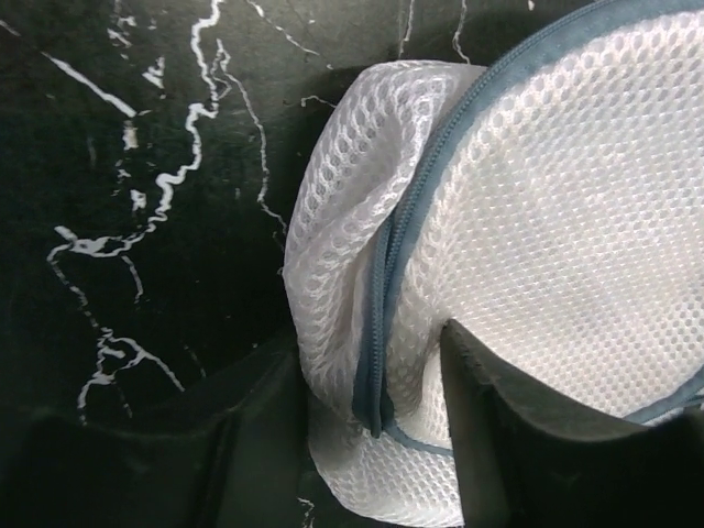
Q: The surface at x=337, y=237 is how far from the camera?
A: approx. 10.6 centimeters
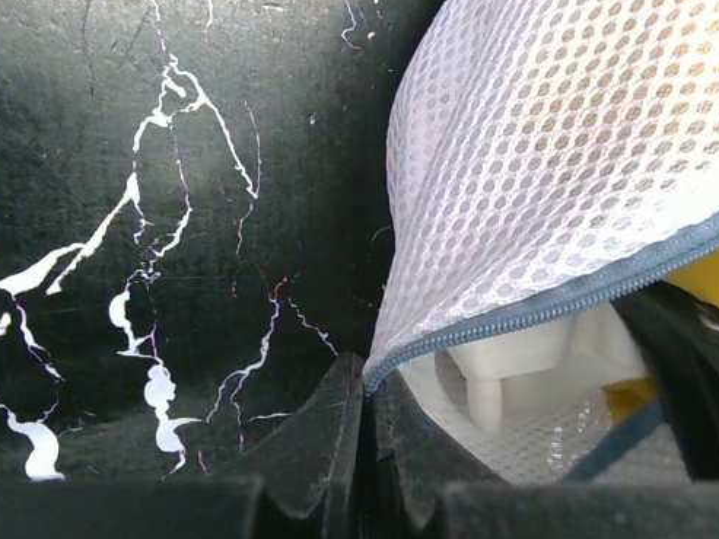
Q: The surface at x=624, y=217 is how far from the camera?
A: approx. 11.0 centimeters
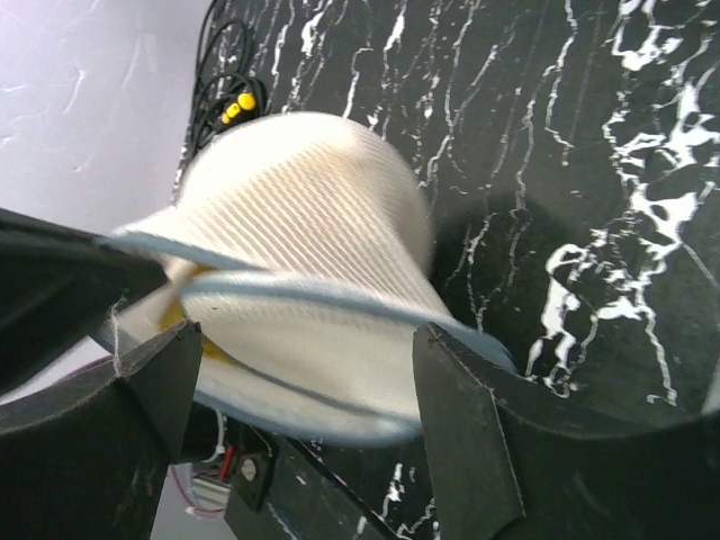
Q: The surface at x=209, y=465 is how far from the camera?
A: approx. 51.2 centimeters
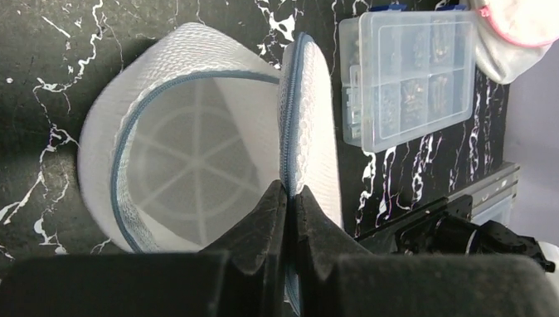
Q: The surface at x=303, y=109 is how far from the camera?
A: approx. 13.9 centimeters
